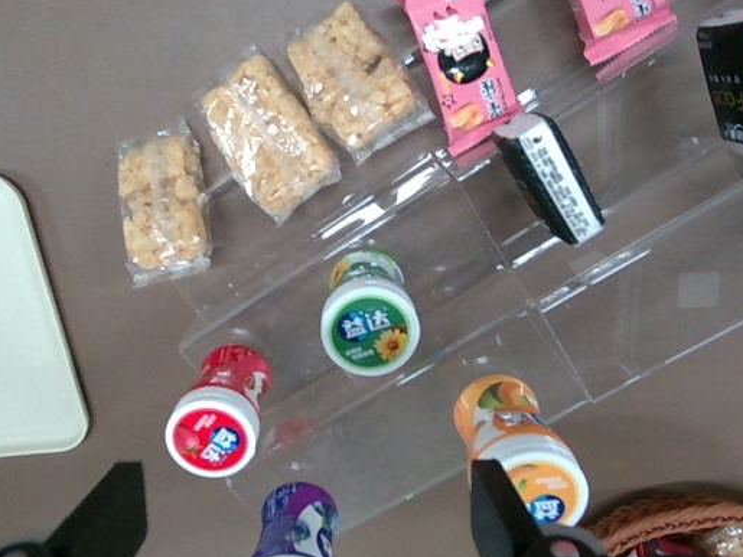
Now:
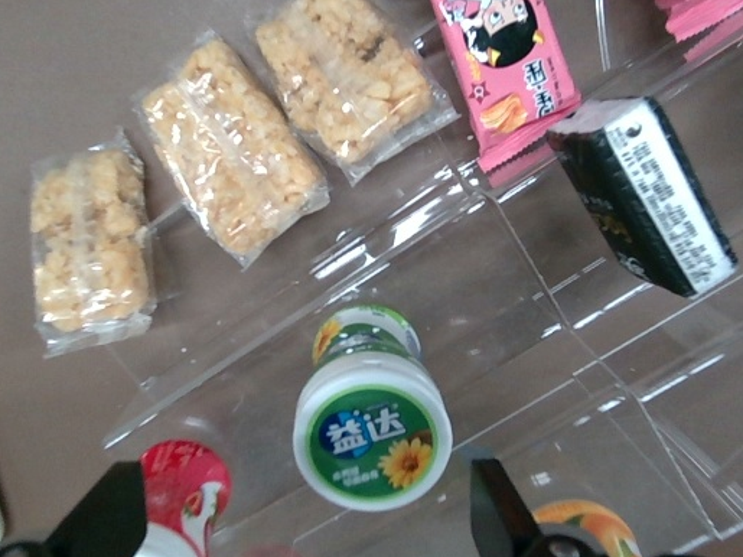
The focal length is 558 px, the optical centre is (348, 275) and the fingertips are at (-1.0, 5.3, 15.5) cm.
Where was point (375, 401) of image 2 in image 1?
[372, 305]
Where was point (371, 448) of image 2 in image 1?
[369, 335]
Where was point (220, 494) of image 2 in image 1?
[264, 380]
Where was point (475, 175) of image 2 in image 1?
[447, 158]
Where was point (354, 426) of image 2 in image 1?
[359, 321]
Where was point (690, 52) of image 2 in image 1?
[599, 73]
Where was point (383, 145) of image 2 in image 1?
[380, 136]
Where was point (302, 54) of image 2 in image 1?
[322, 68]
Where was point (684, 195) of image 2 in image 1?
[570, 180]
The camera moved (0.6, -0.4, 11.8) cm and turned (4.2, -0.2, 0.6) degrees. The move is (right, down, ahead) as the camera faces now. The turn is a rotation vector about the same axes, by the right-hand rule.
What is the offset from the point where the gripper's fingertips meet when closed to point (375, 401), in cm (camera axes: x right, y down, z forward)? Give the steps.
In image 1: (372, 305)
Lens distortion: small
Corrected for the turn = (372, 305) rotated by (-4.2, 0.2, -0.6) degrees = (375, 346)
Shift in y = 346 − 401 = -55 px
Pixels from centre = 346 − 275 = 71 px
Depth = (focal length × move down − pixels from centre × move ahead) ÷ shift = (558 × (-0.4) − 71 × 11.8) ÷ (-55) = (-223.2 − 837.8) ÷ (-55) = -1061 ÷ (-55) = 19.3 cm
Right of the camera = (x − centre x) × depth ÷ focal length = (375 − 348) × 19.3 ÷ 558 = 0.9 cm
Down from the camera = (y − centre y) × depth ÷ focal length = (401 − 275) × 19.3 ÷ 558 = 4.4 cm
From the fingertips = (right, down, depth) − fingertips = (0.9, 4.4, 19.3) − (-1.0, 5.3, 15.5) = (1.9, -0.9, 3.8) cm
Between the fingers? no
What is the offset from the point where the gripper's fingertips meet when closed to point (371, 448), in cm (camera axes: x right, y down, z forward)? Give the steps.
In image 1: (369, 335)
Lens distortion: small
Corrected for the turn = (369, 335) rotated by (-4.2, 0.2, -0.6) degrees = (372, 377)
Shift in y = 377 − 448 = -71 px
Pixels from centre = 377 − 275 = 102 px
Depth = (focal length × move down − pixels from centre × move ahead) ÷ shift = (558 × (-0.4) − 102 × 11.8) ÷ (-71) = (-223.2 − 1203.6) ÷ (-71) = -1426.8 ÷ (-71) = 20.1 cm
Right of the camera = (x − centre x) × depth ÷ focal length = (371 − 348) × 20.1 ÷ 558 = 0.8 cm
Down from the camera = (y − centre y) × depth ÷ focal length = (448 − 275) × 20.1 ÷ 558 = 6.2 cm
From the fingertips = (right, down, depth) − fingertips = (0.8, 6.2, 20.1) − (-1.0, 5.3, 15.5) = (1.8, 0.9, 4.6) cm
Between the fingers? no
